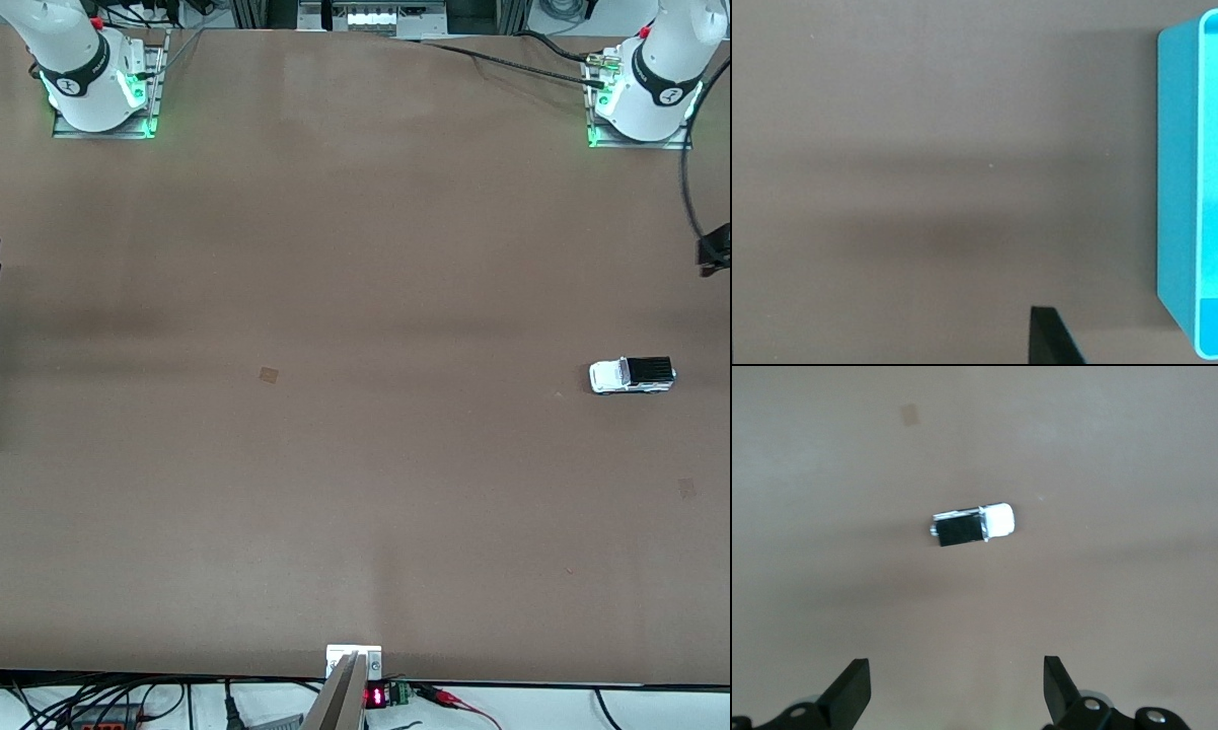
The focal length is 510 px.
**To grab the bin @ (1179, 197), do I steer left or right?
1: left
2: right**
2

